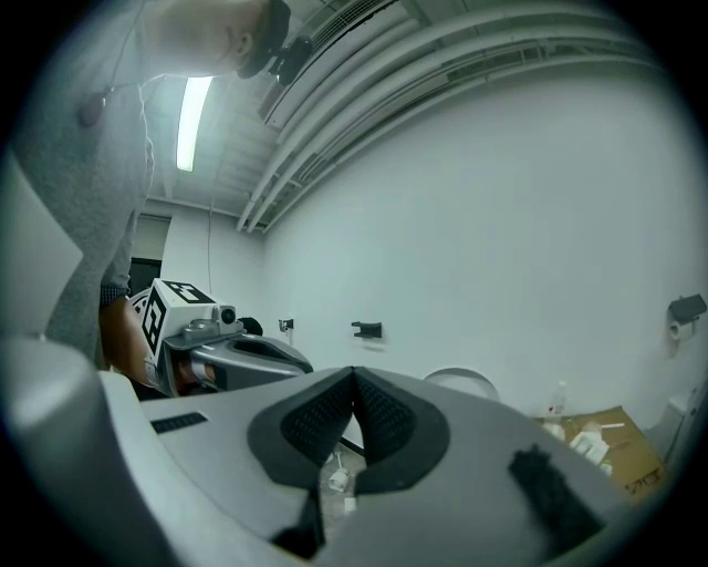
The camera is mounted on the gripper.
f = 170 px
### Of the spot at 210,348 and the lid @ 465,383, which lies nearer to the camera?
The spot at 210,348

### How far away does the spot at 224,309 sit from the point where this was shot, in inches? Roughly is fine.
6 inches

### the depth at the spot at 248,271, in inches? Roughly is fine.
94 inches

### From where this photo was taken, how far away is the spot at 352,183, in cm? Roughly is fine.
126 centimetres

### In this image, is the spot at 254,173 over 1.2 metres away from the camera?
Yep

